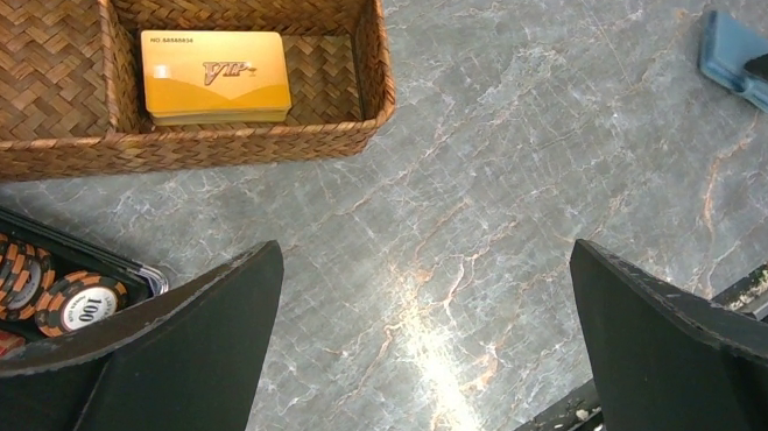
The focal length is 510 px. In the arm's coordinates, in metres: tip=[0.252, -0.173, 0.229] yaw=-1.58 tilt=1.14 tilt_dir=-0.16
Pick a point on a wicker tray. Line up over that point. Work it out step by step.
Wicker tray: pixel (37, 114)
Spot straight below the gripper: (326, 284)
Offset right in the image ≈ -0.180 m
Offset up in the image ≈ 0.098 m
Image right, in the arm's axes = (cos(yaw), sin(yaw)) = (cos(-1.58), sin(-1.58)) = (-0.009, -1.000)
Image up, in the arm's axes = (-sin(yaw), cos(yaw)) = (1.000, -0.009)
Move = offset right * image right + offset up * image up = -0.180 * (-0.009, -1.000) + 0.098 * (1.000, -0.009) = (0.100, 0.179) m
Goal = tip + move = (0.252, -0.173) + (0.100, 0.179) = (0.352, 0.006) m
Length of the move = sqrt(0.100^2 + 0.179^2) = 0.205 m
Lined up already (within 0.02 m)? 0.205 >= 0.02, so no
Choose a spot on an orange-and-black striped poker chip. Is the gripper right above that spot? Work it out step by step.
Orange-and-black striped poker chip: pixel (85, 297)
Spot straight below the gripper: (326, 284)
Offset right in the image ≈ -0.135 m
Offset up in the image ≈ -0.010 m
Image right, in the arm's axes = (cos(yaw), sin(yaw)) = (cos(-1.58), sin(-1.58)) = (-0.009, -1.000)
Image up, in the arm's axes = (-sin(yaw), cos(yaw)) = (1.000, -0.009)
Move = offset right * image right + offset up * image up = -0.135 * (-0.009, -1.000) + (-0.010) * (1.000, -0.009) = (-0.009, 0.135) m
Goal = tip + move = (0.252, -0.173) + (-0.009, 0.135) = (0.243, -0.038) m
Length of the move = sqrt((-0.009)^2 + 0.135^2) = 0.135 m
Lined up (within 0.02 m)? 0.135 >= 0.02, so no
